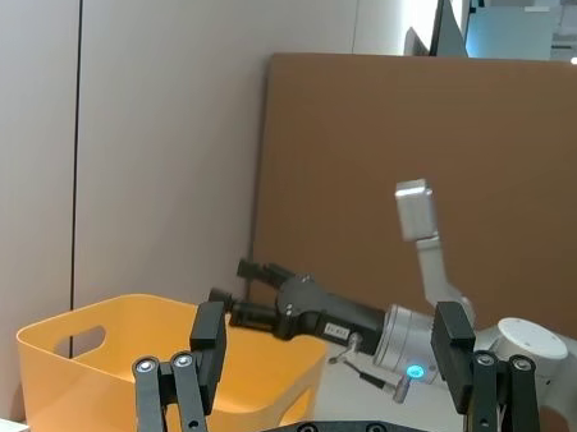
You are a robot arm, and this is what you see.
Camera-to-spot at pixel <101, 64> range?
By my estimate, the spot at pixel <101, 64> is 0.61 meters from the camera.
How far away from the viewer does the spot at pixel <342, 377> sit?
Along the camera's viewing axis, the spot at pixel <342, 377> is 0.82 meters out.
If I'm looking through this camera, how far away is the spot at pixel <106, 280>?
Along the camera's viewing axis, the spot at pixel <106, 280> is 0.67 meters out.
Could you tell me how far apart the spot at pixel <260, 404> and the spot at pixel <101, 64> really are?
Measured point to point, the spot at pixel <260, 404> and the spot at pixel <101, 64> are 0.46 meters apart.
